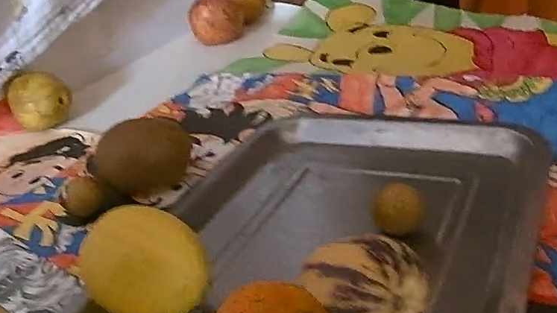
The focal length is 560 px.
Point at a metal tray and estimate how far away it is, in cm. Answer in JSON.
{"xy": [300, 186], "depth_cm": 34.8}
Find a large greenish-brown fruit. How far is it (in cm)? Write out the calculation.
Location: (143, 156)
Edge pixels: (93, 156), (189, 156)
Size in the image = 189 − 93 = 96 px
Real size ≈ 6.4 cm
Distance from the camera = focal length × real size ÷ size in the image = 560 × 6.4 ÷ 96 = 37.3 cm
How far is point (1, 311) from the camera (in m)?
0.180
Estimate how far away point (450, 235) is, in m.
0.279
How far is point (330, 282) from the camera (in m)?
0.204
